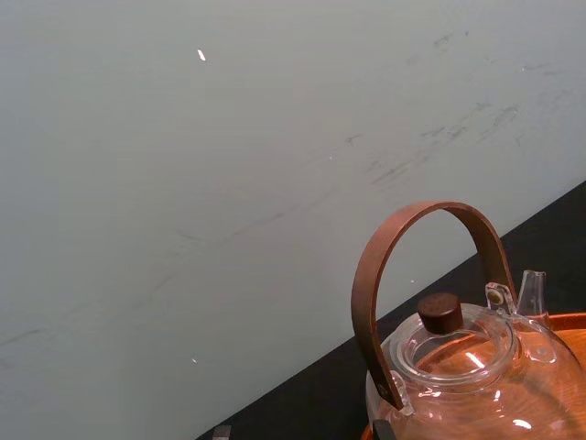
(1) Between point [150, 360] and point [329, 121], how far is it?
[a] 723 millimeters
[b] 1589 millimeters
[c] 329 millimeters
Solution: [c]
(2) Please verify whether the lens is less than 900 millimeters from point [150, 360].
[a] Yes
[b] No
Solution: [a]
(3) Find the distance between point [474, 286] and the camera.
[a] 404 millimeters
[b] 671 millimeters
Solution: [a]
